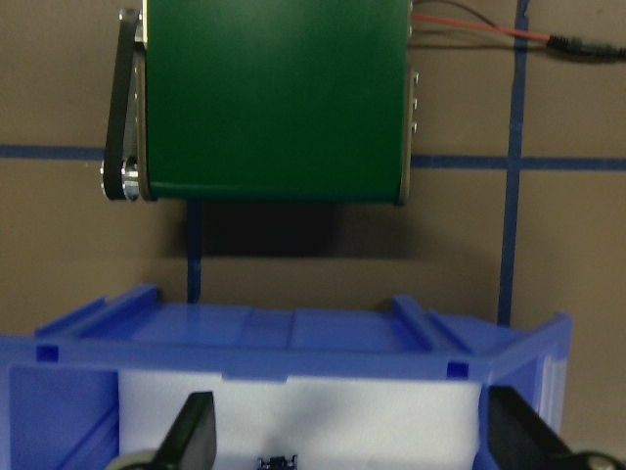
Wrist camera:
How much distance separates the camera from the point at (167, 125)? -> 26.6cm
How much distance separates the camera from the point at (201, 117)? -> 26.6cm
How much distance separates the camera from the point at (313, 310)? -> 34.1cm
